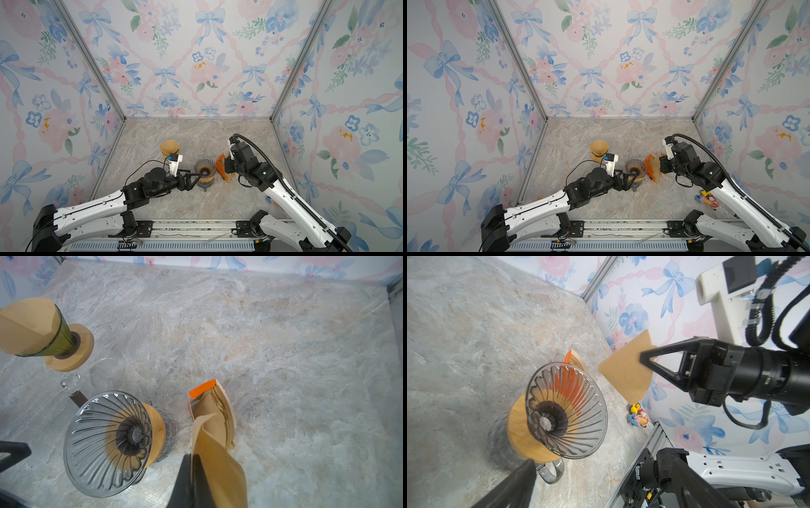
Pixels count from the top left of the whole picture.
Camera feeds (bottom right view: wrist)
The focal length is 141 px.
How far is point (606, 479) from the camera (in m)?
0.354
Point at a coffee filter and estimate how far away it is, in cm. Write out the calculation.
Location: (623, 374)
Endpoints: (621, 348), (650, 383)
Size in the image = sqrt((650 - 621)**2 + (383 - 348)**2) = 45 px
True size ~ 7.3 cm
Depth = focal length * true size / size in the image = 141 * 7.3 / 45 = 22.9 cm
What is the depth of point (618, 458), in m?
0.412
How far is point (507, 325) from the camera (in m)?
0.360
